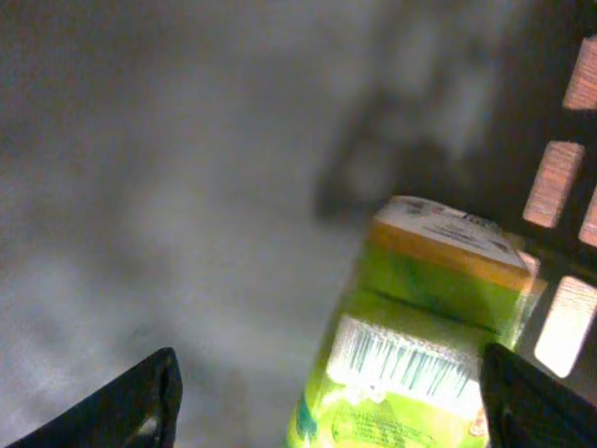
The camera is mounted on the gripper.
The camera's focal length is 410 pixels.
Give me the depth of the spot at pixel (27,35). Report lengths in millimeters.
About 128 mm.
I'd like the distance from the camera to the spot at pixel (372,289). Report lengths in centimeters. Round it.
Roughly 9 cm from the viewpoint.
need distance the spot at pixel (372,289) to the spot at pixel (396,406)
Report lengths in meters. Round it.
Approximately 0.03 m.
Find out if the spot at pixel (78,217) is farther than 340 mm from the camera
no
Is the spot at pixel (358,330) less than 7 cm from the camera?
no
